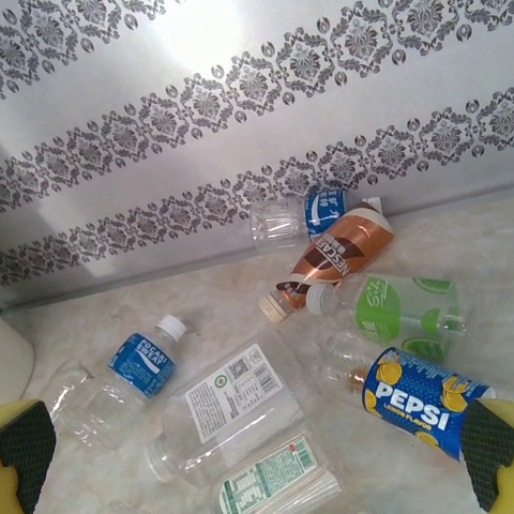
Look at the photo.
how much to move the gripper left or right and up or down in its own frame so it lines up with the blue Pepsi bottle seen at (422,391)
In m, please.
Right: 0.118 m, down: 0.140 m.
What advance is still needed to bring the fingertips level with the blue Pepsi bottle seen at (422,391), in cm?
15.8 cm.
